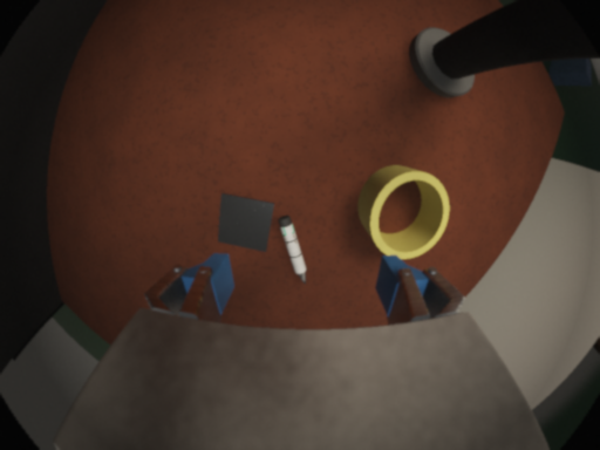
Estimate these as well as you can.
The Euclidean distance from the surface at (278,91) to the marker seen at (293,246) measures 6.7 inches.
A straight line from the tile seen at (245,222) to the surface at (140,106) would be 8.2 inches long.
Seen from the camera, the marker seen at (293,246) lies at a depth of 9.4 inches.
The tile seen at (245,222) has a depth from the camera of 9.5 inches.
As far as I can tell, the surface at (231,190) is 9.0 inches from the camera.
